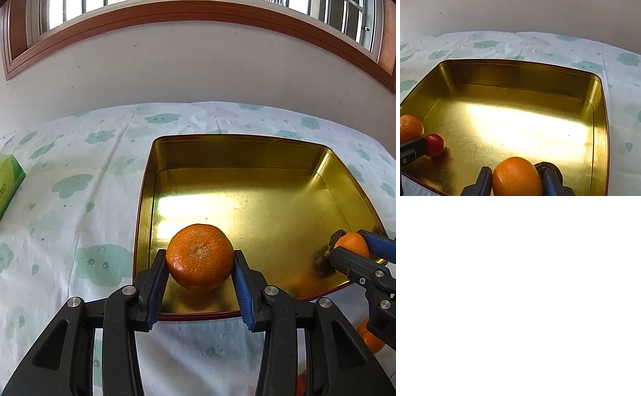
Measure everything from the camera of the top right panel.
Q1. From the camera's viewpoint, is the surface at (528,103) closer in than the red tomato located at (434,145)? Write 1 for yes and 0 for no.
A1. 0

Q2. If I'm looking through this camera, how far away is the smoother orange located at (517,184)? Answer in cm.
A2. 9.3 cm

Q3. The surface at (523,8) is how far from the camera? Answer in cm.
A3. 50.9 cm

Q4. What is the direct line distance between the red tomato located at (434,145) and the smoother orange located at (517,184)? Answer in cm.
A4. 11.7 cm

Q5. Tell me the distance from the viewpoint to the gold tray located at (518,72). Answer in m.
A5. 0.227 m

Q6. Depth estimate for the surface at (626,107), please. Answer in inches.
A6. 8.8 in

